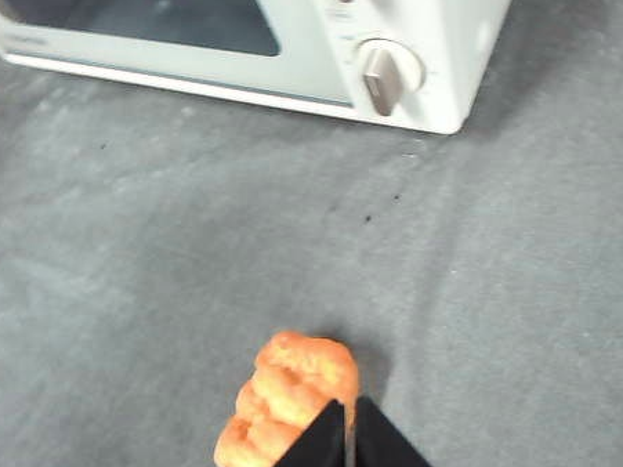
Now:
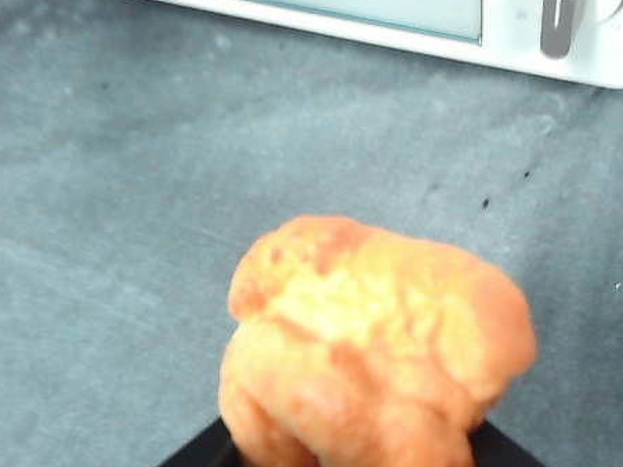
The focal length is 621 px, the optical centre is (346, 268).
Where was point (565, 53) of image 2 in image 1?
[390, 114]
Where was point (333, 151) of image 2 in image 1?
[263, 186]
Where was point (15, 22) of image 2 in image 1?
[39, 103]
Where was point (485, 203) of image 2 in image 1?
[367, 219]
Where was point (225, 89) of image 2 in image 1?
[189, 145]
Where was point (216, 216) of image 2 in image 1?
[178, 236]
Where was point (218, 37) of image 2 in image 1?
[185, 109]
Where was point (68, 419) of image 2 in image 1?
[68, 384]
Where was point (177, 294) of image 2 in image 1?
[148, 293]
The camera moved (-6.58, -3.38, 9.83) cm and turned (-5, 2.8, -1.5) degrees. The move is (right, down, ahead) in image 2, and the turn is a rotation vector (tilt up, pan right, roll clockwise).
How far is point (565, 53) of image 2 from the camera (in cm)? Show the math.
Match in image 1: (390, 114)
Lens distortion: small
Corrected for the turn = (390, 114) rotated by (5, -2.8, 1.5) degrees = (365, 56)
Parallax in x = 365 - 565 = -200 px
Pixels from centre = 365 - 346 = 19 px
Depth = (focal length * move right - pixels from centre * move ahead) / parallax = (621 * (-6.58) - 19 * 9.83) / (-200) = (-4086.18 - 186.77) / (-200) = -4272.95 / (-200) = 21.4 cm
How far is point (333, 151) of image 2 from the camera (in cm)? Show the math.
Match in image 1: (263, 186)
Lens distortion: small
Corrected for the turn = (263, 186) rotated by (5, -2.8, 1.5) degrees = (233, 127)
Parallax in x = 233 - 333 = -100 px
Pixels from centre = 233 - 346 = -113 px
Depth = (focal length * move right - pixels from centre * move ahead) / parallax = (621 * (-6.58) - (-113) * 9.83) / (-100) = (-4086.18 - (-1110.79)) / (-100) = -2975.39 / (-100) = 29.8 cm
